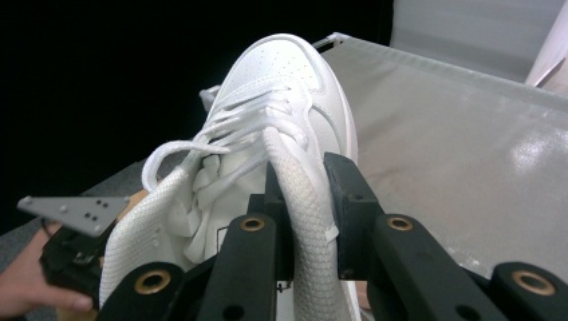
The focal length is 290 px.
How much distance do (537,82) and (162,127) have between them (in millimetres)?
2040

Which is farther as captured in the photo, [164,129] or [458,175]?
[164,129]

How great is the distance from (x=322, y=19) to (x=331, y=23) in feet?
0.213

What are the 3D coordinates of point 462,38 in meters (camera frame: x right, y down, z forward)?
(0.930, -0.636, 1.487)

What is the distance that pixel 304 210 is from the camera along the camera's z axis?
8.0 cm

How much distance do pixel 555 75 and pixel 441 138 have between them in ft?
7.244

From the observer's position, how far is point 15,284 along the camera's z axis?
291 millimetres

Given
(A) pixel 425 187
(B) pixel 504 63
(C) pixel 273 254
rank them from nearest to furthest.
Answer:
(C) pixel 273 254 < (A) pixel 425 187 < (B) pixel 504 63

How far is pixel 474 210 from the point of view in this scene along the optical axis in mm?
225

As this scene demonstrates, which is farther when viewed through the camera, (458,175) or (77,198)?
(77,198)

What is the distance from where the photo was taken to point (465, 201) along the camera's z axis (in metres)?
0.232

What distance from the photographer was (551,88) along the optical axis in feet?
5.592

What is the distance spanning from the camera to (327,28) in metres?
1.547

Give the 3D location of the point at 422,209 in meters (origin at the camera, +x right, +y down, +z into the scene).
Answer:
(0.111, 0.038, 0.230)

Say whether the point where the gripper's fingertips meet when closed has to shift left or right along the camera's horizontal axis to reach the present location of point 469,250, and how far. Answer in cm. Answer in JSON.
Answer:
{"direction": "right", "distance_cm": 12.2}

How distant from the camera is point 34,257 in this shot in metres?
0.298

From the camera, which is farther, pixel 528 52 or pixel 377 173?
pixel 528 52

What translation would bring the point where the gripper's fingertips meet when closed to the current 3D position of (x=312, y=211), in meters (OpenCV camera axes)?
(-0.001, 0.006, -0.032)

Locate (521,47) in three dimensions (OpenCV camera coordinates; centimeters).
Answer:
(110.2, -52.5, 132.9)

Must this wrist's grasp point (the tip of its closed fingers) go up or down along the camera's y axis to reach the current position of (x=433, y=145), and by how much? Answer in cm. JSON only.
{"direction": "up", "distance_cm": 2.4}

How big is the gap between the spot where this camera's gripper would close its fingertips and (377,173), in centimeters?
17.1

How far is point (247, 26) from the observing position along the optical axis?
1359mm

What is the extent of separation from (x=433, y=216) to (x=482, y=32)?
1611 mm

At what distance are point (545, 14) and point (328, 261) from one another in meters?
1.705

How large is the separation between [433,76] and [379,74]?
0.066 metres

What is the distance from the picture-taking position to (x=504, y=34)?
4.433 feet

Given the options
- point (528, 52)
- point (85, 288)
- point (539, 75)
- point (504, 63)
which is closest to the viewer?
point (85, 288)
